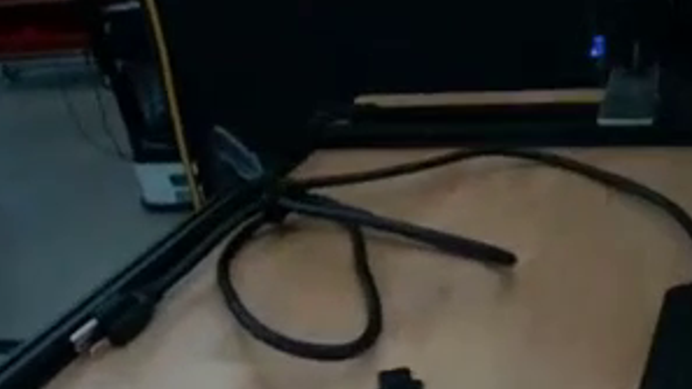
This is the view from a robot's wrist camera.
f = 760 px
From the lens, the spot at (641, 101) is about 26.3 inches away.
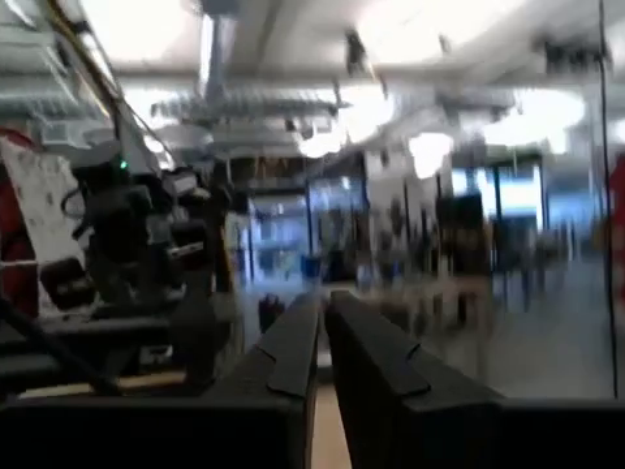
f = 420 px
From the lens, the spot at (516, 141) is about 189.2 inches away.
